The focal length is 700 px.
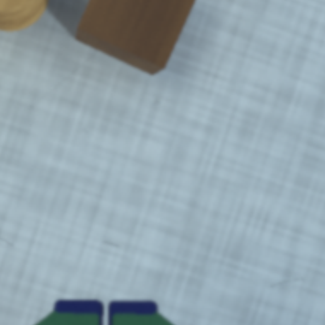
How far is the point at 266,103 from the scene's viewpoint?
253mm

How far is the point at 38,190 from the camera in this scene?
0.795 feet

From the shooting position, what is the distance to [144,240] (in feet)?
0.816

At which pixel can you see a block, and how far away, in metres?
[137, 9], 0.215 metres

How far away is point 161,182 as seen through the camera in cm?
24.9

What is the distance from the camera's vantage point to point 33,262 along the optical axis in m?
0.244

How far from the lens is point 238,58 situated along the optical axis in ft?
0.821

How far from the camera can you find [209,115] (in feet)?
0.820
